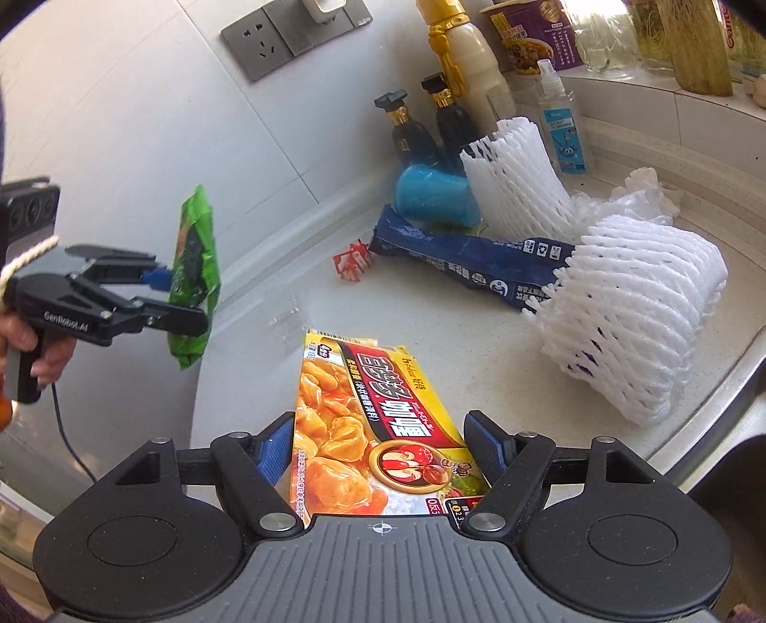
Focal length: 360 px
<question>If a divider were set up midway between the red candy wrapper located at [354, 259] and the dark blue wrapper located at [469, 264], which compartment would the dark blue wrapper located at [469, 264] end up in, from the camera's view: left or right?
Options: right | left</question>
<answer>right</answer>
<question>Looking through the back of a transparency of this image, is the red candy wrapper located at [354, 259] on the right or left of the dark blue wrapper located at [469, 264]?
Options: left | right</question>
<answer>right</answer>
